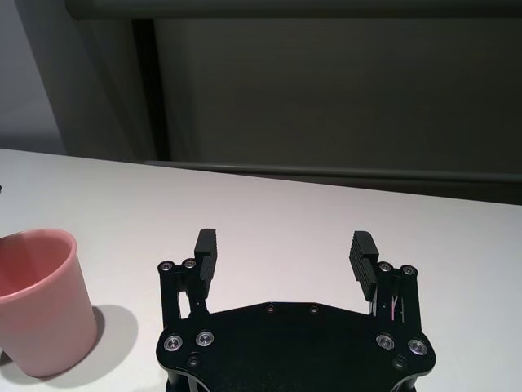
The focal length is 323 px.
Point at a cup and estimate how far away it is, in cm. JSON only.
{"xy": [36, 301], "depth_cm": 18.7}
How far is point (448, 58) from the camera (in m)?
0.79
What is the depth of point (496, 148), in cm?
89.4
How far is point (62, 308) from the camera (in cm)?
20.3
